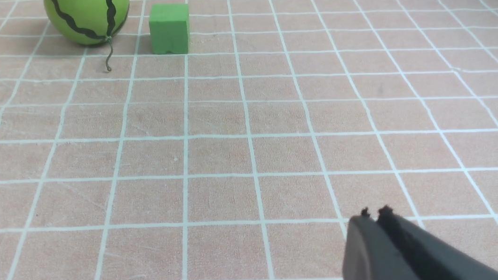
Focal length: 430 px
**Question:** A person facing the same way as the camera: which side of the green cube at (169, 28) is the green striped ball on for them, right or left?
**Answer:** left

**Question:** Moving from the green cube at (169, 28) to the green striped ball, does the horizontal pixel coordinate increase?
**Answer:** no

